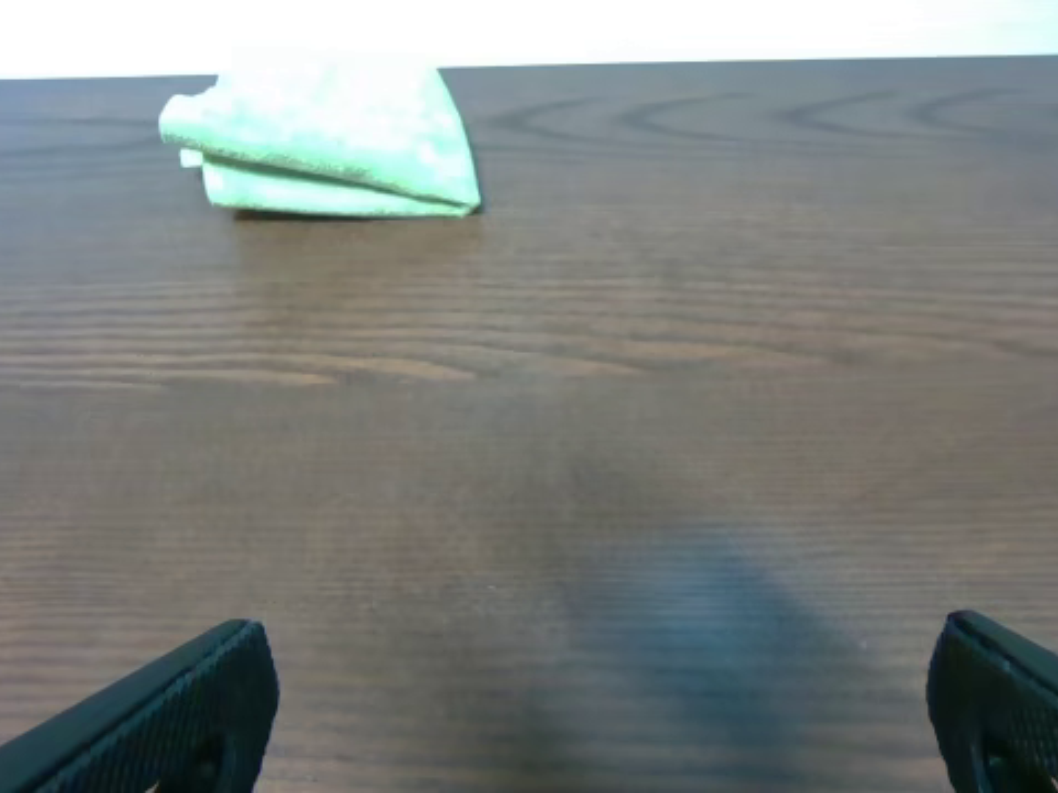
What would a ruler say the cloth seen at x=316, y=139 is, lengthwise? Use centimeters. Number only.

15.4

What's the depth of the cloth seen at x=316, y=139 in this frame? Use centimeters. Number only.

37.0

